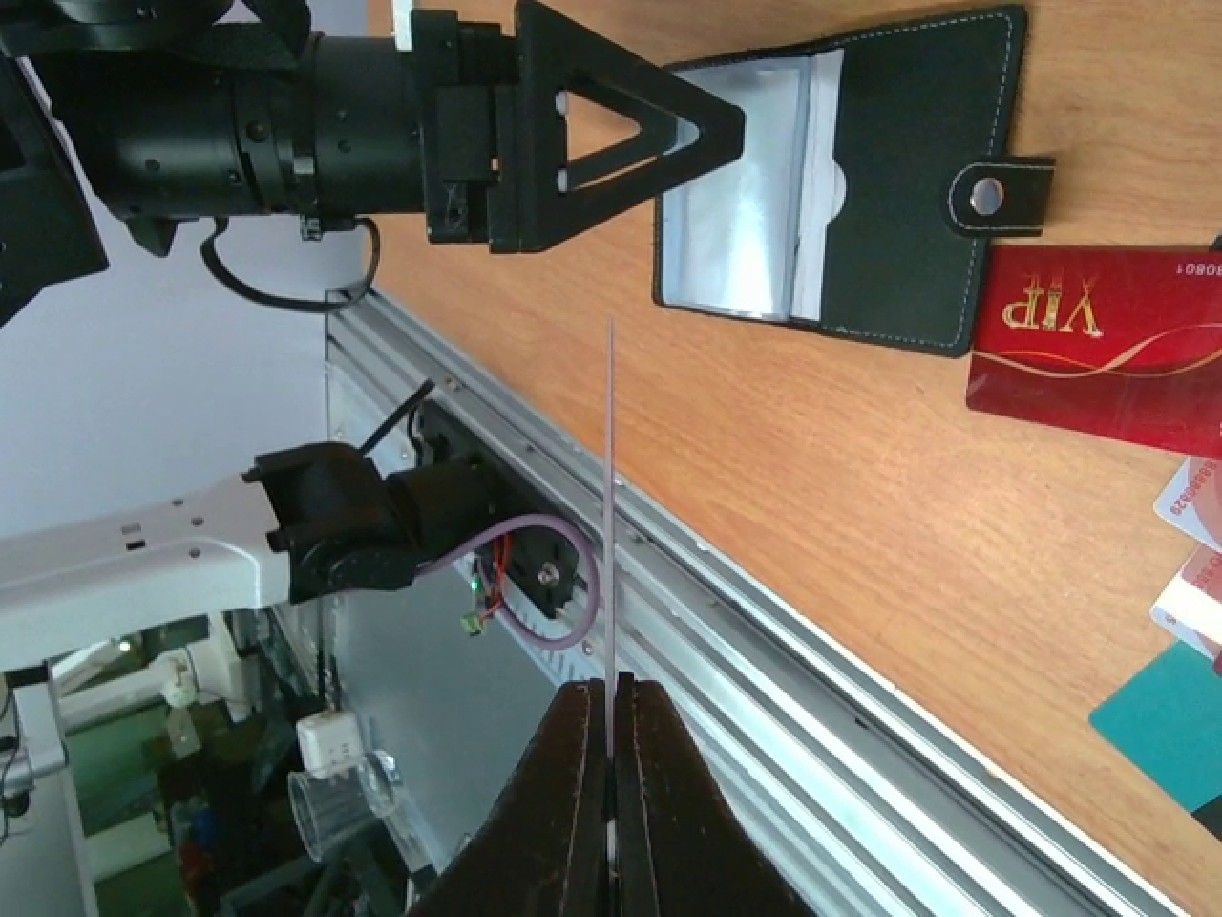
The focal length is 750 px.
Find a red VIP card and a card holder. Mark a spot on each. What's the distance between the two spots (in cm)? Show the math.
Red VIP card: at (1096, 339), depth ~ 21.7 cm
Card holder: at (863, 201), depth ~ 26.1 cm
Gap across the image ~ 7.6 cm
Depth gap = 26.1 - 21.7 = 4.4 cm
Distance = sqrt(gap across the image**2 + depth gap**2) = sqrt(7.6**2 + 4.4**2) = 8.8 cm
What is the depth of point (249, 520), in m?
0.397
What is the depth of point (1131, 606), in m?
0.224
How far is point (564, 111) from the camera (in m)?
0.213
